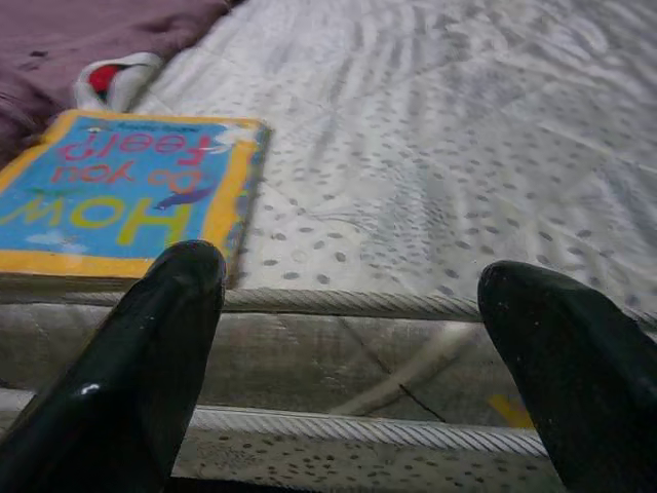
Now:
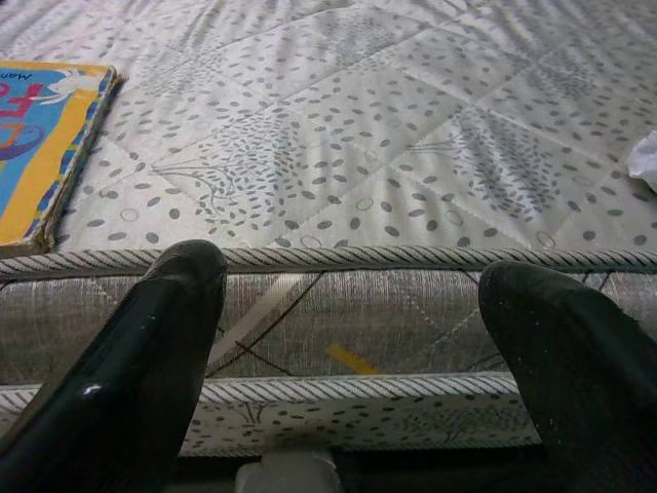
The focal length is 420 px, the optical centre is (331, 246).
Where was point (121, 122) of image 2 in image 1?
[276, 170]
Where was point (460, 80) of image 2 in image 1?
[598, 132]
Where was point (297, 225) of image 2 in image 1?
[457, 274]
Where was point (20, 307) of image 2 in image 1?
hidden
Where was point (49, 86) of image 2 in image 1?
[215, 138]
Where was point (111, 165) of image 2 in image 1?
[275, 210]
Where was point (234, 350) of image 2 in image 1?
[396, 393]
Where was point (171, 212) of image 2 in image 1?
[337, 255]
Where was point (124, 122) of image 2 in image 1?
[279, 170]
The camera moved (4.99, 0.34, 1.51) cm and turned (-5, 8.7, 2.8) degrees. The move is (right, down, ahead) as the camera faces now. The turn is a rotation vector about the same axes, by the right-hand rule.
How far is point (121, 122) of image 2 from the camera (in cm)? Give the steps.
Match in image 1: (276, 170)
Lens distortion: small
With the camera's turn undone = (276, 170) rotated by (5, -8.7, -2.8) degrees = (203, 133)
Parallax in x = 203 − 121 = 82 px
Pixels from centre = 203 − 331 = -128 px
Depth = (focal length × move right − pixels from centre × move ahead) ÷ parallax = (420 × 4.99 − (-128) × 1.51) ÷ 82 = (2095.8 − (-193.28)) ÷ 82 = 2289.08 ÷ 82 = 27.9 cm
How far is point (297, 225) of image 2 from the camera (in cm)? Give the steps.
Match in image 1: (457, 274)
Lens distortion: small
With the camera's turn undone = (457, 274) rotated by (5, -8.7, -2.8) degrees = (390, 232)
Parallax in x = 390 − 297 = 93 px
Pixels from centre = 390 − 331 = 59 px
Depth = (focal length × move right − pixels from centre × move ahead) ÷ parallax = (420 × 4.99 − 59 × 1.51) ÷ 93 = (2095.8 − 89.09) ÷ 93 = 2006.71 ÷ 93 = 21.6 cm
